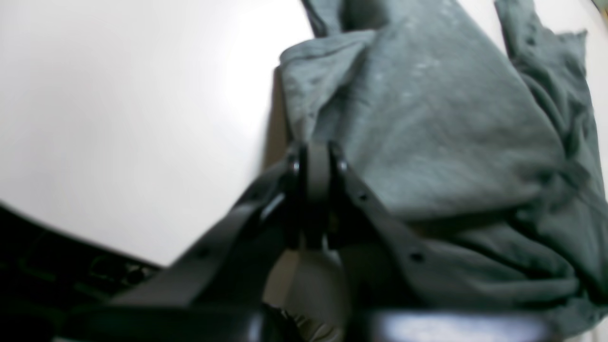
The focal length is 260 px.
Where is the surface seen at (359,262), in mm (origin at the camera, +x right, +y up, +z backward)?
(16, -27, -79)

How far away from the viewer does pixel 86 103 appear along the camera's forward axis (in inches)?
5.58

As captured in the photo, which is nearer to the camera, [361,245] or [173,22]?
[361,245]

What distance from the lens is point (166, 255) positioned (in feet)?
0.452

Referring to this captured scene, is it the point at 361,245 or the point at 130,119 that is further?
the point at 130,119

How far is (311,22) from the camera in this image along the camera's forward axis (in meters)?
0.209

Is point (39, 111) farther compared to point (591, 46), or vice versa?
point (591, 46)

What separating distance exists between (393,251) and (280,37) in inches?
7.27

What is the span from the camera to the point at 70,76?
0.467ft

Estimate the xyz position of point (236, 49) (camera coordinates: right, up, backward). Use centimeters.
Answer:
(-5.1, 8.7, -18.0)

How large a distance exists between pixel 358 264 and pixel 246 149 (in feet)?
0.364

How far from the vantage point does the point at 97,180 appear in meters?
0.135

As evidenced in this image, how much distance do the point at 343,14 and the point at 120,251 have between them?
23.4cm

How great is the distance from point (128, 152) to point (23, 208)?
0.052 m

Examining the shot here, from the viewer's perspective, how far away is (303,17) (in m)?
0.206

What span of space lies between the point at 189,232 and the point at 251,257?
8.6cm

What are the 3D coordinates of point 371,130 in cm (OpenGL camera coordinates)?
(4.3, 3.0, -17.9)

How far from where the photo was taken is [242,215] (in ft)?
0.251

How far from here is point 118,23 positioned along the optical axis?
0.518ft

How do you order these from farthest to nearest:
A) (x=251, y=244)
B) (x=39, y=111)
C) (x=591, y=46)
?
(x=591, y=46) > (x=39, y=111) > (x=251, y=244)

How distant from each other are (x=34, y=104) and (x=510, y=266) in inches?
12.84

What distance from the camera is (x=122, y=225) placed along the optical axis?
13.4 centimetres

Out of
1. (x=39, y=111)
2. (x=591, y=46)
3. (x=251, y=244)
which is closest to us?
(x=251, y=244)
